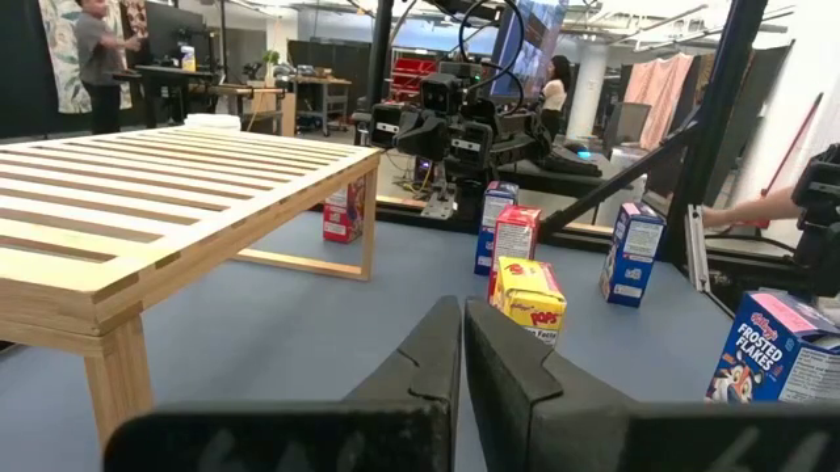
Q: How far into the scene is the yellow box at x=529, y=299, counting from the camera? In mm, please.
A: The distance from the camera to the yellow box at x=529, y=299 is 277 mm.
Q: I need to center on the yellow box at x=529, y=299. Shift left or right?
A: In this image, the yellow box at x=529, y=299 sits on the gripper's right.
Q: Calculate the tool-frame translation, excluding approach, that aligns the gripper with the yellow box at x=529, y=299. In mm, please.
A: To line the gripper up with the yellow box at x=529, y=299 in its own frame, it should move 58 mm right and 75 mm down.
